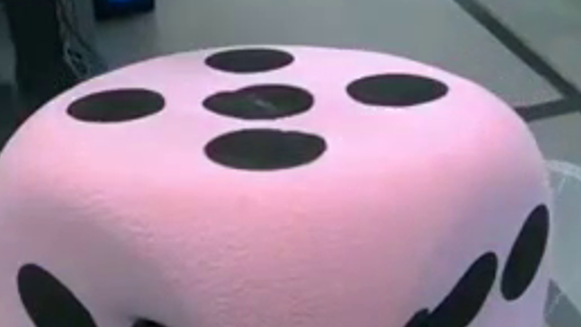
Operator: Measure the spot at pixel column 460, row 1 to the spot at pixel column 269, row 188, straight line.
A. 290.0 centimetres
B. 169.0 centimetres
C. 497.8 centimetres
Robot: A
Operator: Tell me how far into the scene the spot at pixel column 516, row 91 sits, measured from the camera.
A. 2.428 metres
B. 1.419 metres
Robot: A
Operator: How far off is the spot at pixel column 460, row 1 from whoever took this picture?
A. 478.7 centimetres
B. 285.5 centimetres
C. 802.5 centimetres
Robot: B
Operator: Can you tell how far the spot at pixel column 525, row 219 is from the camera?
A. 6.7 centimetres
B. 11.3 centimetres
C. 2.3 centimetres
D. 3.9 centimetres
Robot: B
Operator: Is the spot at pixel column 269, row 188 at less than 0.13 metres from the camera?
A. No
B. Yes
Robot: B
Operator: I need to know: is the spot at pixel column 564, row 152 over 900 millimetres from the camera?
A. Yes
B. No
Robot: A
